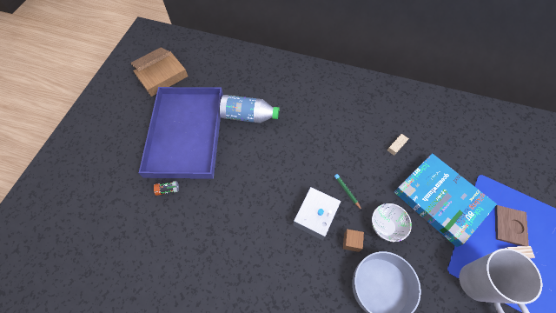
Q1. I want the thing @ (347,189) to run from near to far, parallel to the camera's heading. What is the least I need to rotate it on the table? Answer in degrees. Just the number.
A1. 30

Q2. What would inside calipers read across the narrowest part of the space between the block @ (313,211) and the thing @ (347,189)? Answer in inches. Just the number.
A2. 1.3

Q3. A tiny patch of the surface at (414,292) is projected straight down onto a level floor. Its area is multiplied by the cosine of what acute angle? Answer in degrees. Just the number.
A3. 85

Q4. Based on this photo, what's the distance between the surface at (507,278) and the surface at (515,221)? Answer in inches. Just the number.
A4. 5.9

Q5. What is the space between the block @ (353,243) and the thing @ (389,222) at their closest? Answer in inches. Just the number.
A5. 0.9

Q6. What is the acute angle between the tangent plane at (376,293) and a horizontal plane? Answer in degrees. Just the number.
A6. 0

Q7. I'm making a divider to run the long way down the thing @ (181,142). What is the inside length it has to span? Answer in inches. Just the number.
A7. 9.5

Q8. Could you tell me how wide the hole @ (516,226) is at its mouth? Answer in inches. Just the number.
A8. 1.2

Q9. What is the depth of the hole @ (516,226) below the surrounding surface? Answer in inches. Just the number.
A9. 0.2

